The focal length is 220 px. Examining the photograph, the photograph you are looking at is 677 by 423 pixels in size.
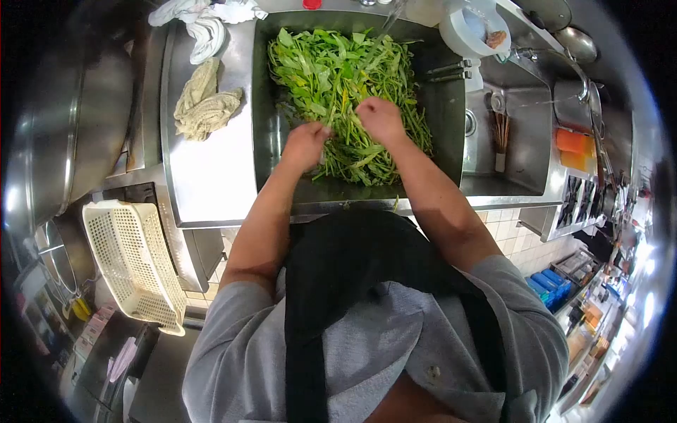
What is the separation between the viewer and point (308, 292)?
22.2 cm

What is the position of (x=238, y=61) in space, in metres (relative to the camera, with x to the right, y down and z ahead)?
(-0.213, -0.323, 0.345)

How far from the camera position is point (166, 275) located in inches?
16.74

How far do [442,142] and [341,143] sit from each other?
30.3 cm

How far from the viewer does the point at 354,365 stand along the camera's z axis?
0.456ft

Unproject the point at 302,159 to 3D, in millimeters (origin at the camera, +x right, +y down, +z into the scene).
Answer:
(-63, -92, 372)

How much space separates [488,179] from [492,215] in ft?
3.24

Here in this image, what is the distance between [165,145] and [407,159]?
0.53 m

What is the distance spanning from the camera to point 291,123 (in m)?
0.69

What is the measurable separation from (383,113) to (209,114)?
1.120ft

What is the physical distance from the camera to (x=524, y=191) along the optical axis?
0.80 metres

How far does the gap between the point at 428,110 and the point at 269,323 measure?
72.0cm

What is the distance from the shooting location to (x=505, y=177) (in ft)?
2.64

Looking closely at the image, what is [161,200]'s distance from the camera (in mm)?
447

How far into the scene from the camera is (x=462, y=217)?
11.96 inches

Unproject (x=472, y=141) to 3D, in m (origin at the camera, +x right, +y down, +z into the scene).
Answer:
(0.588, -0.312, 0.786)

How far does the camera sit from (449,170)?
544mm

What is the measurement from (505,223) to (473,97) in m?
1.46
